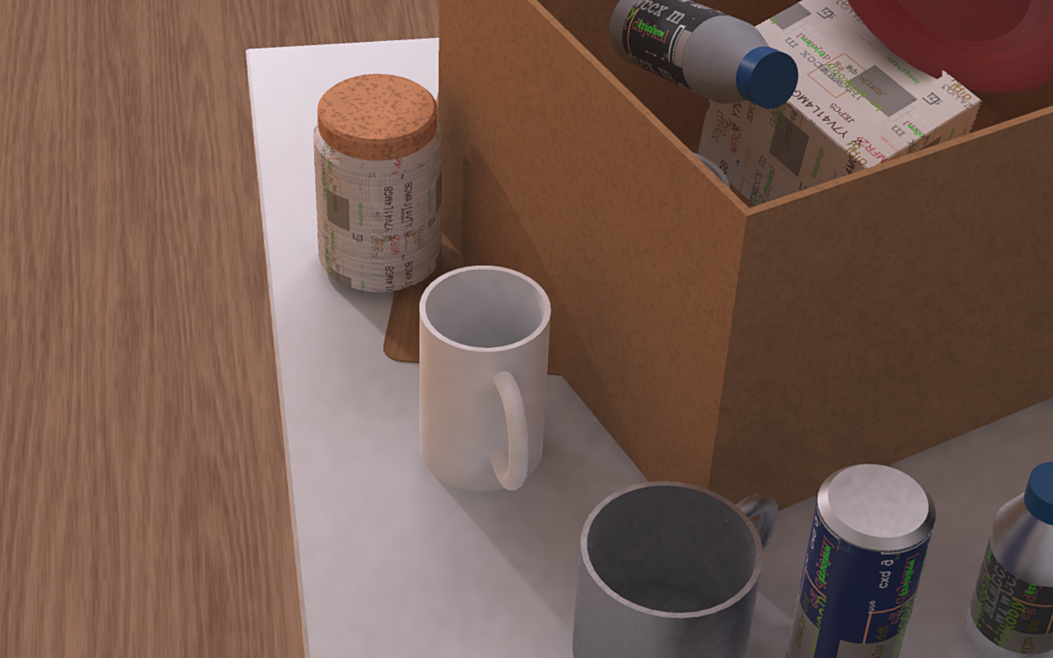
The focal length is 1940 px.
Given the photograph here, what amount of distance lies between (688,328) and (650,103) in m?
0.313

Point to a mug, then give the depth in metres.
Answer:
[483, 382], 0.994 metres

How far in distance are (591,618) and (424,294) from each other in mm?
198

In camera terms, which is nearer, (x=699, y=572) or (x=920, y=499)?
(x=920, y=499)

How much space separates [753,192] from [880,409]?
0.163 m

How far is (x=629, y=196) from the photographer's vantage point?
97.3cm

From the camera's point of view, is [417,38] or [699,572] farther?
[417,38]

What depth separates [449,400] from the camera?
100.9 cm

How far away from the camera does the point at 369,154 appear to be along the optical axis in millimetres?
1093

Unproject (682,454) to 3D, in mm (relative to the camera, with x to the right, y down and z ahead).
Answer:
(81, 65, 1010)

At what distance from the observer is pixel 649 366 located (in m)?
1.012

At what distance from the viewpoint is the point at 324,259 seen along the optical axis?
1.164m

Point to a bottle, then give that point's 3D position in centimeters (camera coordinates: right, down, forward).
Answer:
(702, 51), at (9.3, -14.6, 101.9)

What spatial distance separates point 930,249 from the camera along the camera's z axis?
96.6 centimetres

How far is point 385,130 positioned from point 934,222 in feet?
1.047

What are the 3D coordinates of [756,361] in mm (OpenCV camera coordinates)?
(113, 16, 950)

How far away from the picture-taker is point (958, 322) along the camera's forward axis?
3.347 feet

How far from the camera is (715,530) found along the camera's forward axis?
0.960 meters

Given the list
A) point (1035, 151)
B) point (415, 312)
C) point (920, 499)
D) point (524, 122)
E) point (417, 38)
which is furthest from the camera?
point (417, 38)
